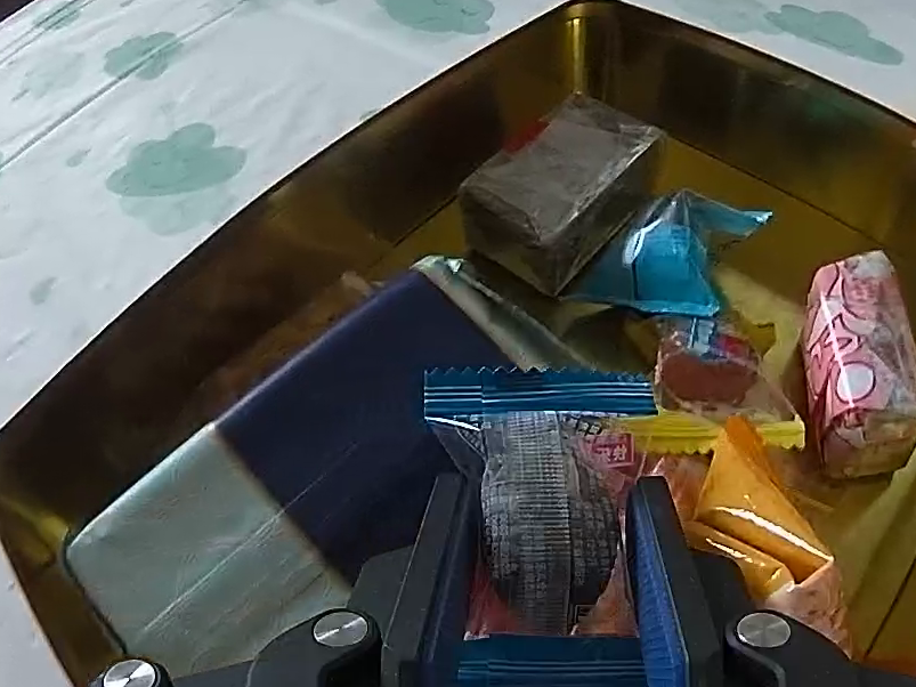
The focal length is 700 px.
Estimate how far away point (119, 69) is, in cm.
31.4
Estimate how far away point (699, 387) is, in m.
0.152
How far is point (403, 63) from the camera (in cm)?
29.0
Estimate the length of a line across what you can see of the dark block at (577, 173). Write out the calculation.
Actual span ≈ 6.3 cm
Edges: (489, 260), (634, 118)
Span in pixels = √((634 − 489)² + (260 − 118)²) = 203 px
